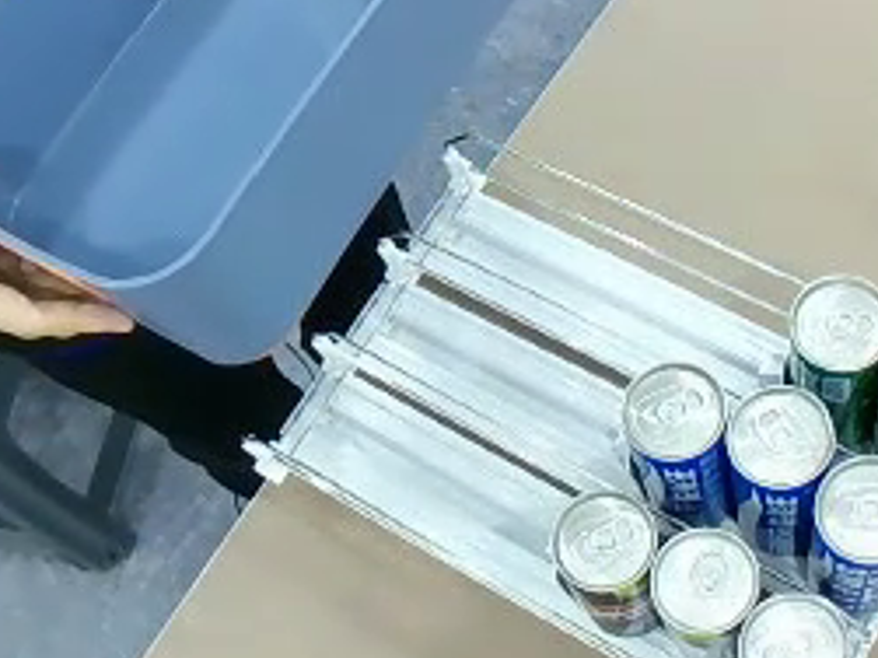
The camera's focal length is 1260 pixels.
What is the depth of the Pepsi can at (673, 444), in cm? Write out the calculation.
Physical size: about 4.5 cm
Opposite edges: (628, 446), (722, 443)
Apparent size = sqrt((722 - 628)^2 + (446 - 443)^2) = 94 px
Depth = focal length * physical size / apparent size = 1260 * 4.5 / 94 = 60.3 cm
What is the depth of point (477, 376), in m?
0.776
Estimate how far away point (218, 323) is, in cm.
49.7
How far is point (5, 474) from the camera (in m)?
1.510
